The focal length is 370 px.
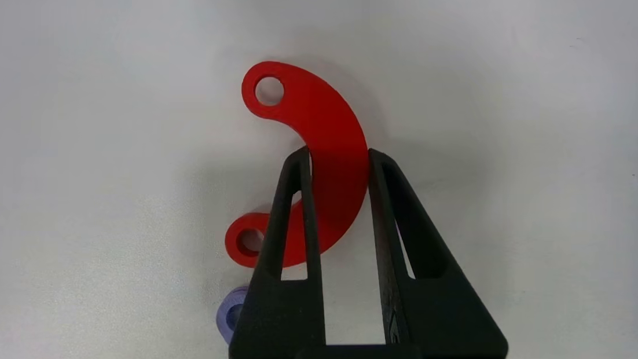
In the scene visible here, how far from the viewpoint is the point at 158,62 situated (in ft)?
0.440

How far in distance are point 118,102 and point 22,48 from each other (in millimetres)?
42

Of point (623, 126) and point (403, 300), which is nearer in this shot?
point (403, 300)

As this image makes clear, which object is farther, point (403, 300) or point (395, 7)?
point (395, 7)

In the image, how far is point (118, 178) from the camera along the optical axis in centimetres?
13.5

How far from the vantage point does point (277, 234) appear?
0.307 feet

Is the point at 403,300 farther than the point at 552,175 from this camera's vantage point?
No

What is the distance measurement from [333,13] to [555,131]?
0.291ft

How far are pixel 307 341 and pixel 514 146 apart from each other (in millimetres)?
104

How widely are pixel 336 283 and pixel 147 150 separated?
0.084 m

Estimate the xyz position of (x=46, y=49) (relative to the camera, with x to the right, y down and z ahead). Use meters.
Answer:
(-0.101, -0.048, 0.135)

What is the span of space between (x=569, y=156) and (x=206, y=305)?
0.140 meters

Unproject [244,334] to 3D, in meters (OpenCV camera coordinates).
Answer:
(-0.014, 0.029, 0.069)

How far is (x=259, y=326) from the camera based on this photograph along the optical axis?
70mm

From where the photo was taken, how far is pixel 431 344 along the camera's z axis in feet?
0.219

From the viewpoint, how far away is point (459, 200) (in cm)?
13.2

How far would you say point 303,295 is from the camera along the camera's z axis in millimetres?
76

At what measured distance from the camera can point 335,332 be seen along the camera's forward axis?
13.5cm

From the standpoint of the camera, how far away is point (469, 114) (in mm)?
132

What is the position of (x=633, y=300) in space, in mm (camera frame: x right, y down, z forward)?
(110, 43, 132)
